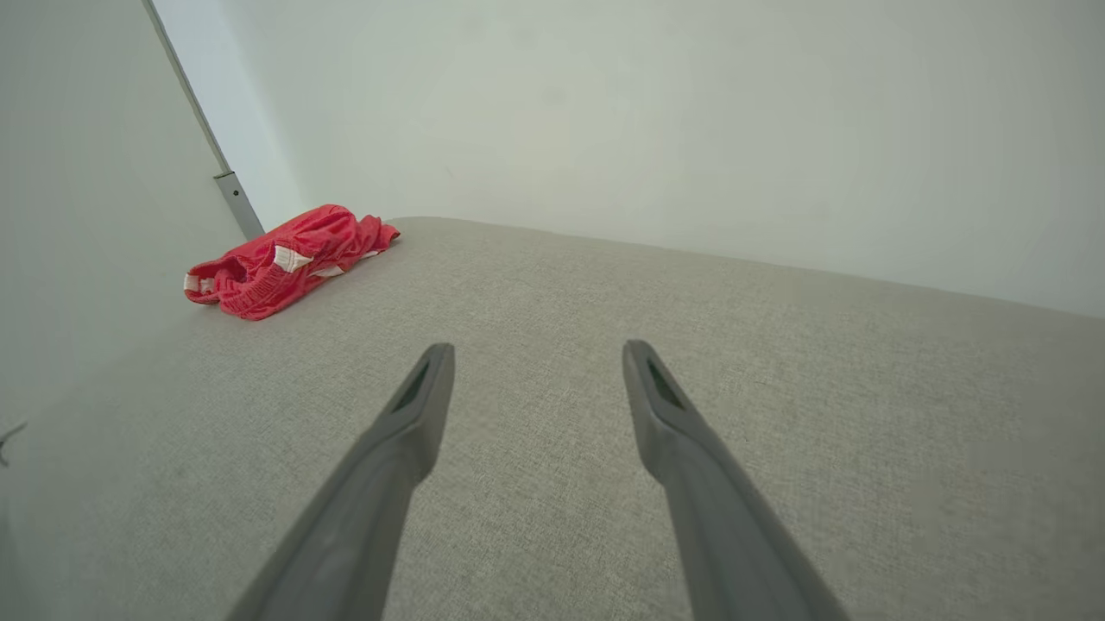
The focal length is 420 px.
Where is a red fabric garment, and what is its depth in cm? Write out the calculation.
Pixel: (308, 251)
Endpoints: (206, 303), (379, 219)
Apparent size = sqrt((379 - 206)**2 + (303 - 219)**2) = 192 px
Physical size ~ 19.4 cm
Distance from the camera = focal length * physical size / apparent size = 420 * 19.4 / 192 = 42.4 cm
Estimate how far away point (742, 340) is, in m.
0.260
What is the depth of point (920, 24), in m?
0.349
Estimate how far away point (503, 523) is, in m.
0.188
